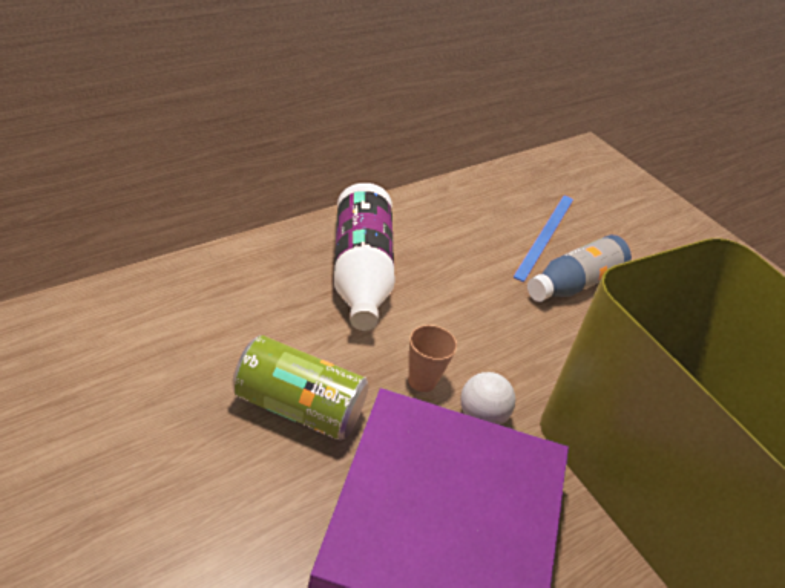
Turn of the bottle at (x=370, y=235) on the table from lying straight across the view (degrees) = 89
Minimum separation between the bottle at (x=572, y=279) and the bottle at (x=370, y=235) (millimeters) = 169
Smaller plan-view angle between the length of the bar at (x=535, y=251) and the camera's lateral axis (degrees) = 64
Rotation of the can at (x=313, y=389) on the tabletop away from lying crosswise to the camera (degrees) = 21
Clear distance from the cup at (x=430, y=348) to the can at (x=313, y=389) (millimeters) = 60
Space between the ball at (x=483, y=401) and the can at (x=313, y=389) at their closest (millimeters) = 99
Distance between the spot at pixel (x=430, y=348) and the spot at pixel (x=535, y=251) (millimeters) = 283
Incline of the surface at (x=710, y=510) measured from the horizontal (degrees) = 90
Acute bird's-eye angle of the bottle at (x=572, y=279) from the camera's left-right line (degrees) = 39
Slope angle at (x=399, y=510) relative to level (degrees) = 0
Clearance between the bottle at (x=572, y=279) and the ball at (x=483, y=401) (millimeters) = 172
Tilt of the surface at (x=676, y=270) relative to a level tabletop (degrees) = 90
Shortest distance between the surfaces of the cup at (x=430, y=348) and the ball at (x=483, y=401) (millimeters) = 26
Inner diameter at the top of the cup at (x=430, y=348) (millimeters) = 48
